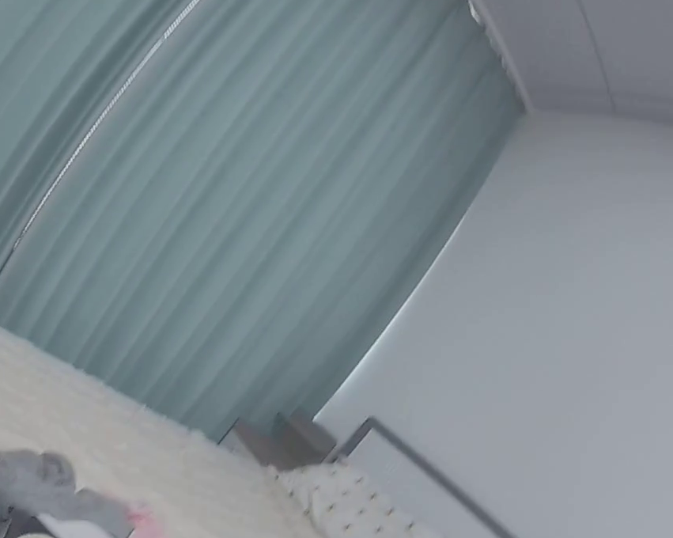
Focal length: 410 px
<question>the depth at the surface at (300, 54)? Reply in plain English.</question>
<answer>Depth: 1.63 m.</answer>
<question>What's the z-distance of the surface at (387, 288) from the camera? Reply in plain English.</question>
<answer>Roughly 2.19 m from the viewpoint.</answer>
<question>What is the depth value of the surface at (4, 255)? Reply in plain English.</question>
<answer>Approximately 1.04 m.</answer>
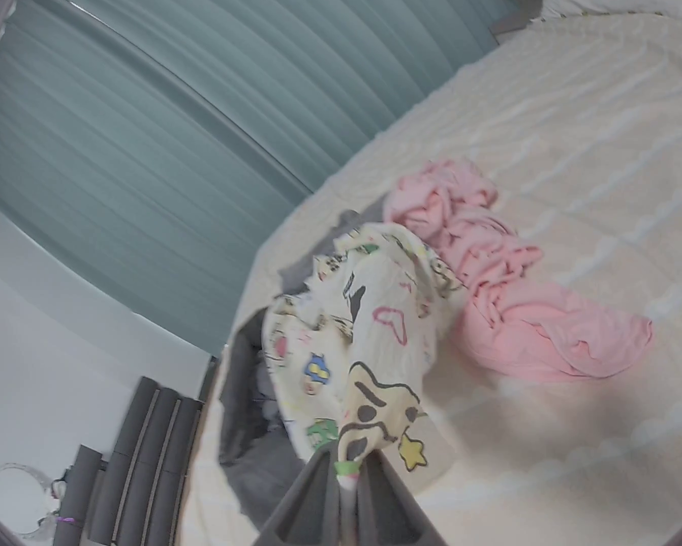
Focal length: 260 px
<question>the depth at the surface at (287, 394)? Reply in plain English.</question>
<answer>Depth: 0.29 m.</answer>
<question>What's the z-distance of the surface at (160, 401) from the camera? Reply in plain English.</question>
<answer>Roughly 1.55 m from the viewpoint.</answer>
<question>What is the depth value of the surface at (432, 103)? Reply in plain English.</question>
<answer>Approximately 0.81 m.</answer>
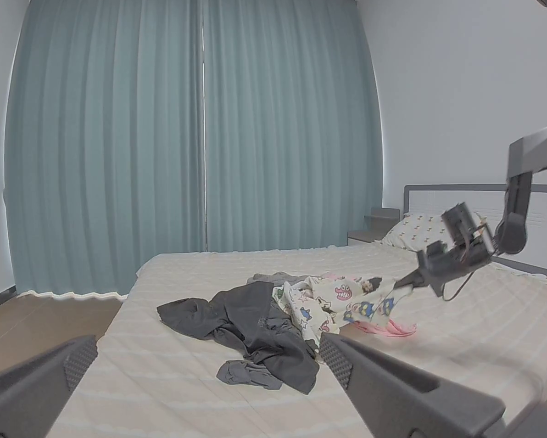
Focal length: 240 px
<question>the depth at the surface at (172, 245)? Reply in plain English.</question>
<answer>Depth: 1.61 m.</answer>
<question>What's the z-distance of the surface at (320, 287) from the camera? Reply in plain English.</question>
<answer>Roughly 0.68 m from the viewpoint.</answer>
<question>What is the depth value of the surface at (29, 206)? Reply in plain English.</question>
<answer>Approximately 1.18 m.</answer>
